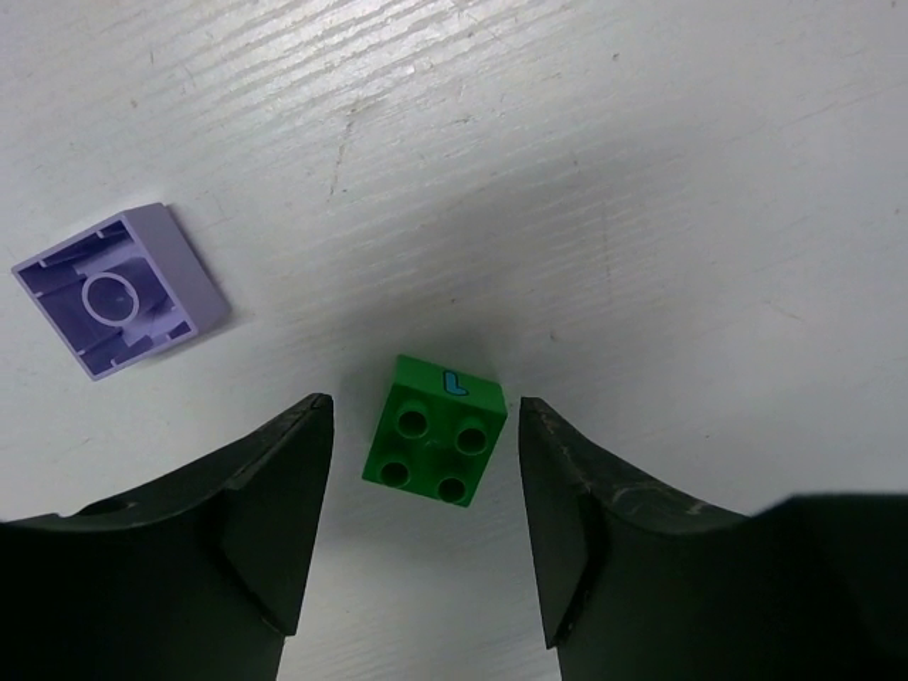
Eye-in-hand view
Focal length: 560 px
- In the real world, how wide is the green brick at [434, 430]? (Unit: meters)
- 0.031 meters
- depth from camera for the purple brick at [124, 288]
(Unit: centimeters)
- 13.8 centimeters
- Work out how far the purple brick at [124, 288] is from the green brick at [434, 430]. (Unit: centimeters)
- 8.6 centimeters
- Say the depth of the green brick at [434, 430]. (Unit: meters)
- 0.146 meters
